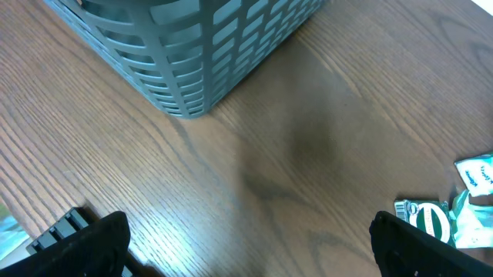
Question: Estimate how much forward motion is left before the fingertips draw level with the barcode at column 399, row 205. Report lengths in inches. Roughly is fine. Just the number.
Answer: 8

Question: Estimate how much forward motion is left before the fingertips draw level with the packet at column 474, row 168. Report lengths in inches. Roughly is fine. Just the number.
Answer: 9

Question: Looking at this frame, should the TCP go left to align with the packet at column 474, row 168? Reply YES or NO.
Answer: NO

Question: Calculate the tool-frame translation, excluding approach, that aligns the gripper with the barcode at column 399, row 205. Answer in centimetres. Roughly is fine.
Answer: right by 21, then down by 16

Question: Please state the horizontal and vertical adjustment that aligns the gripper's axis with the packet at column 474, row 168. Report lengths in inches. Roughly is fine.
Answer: right by 13, then down by 5

